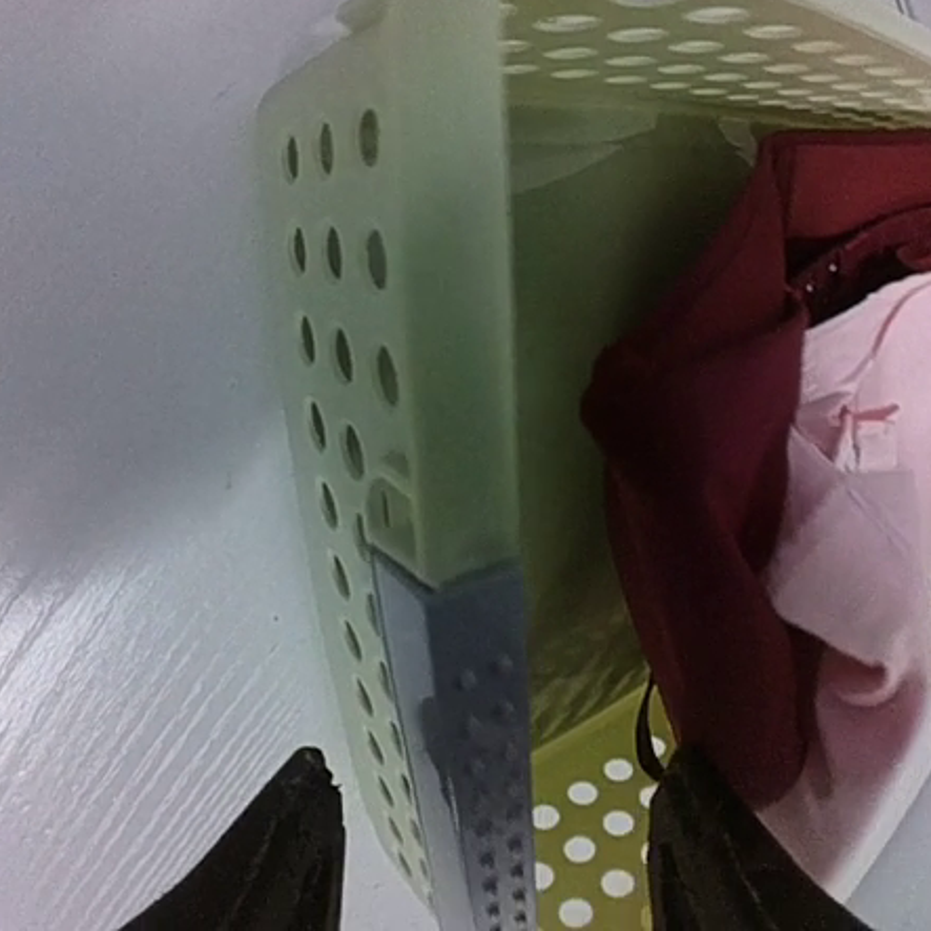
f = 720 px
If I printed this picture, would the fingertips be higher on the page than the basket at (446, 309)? no
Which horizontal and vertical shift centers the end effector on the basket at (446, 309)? 0.004 m left; 0.071 m up
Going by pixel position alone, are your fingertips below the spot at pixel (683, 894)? no
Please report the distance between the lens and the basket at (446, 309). 0.057 m
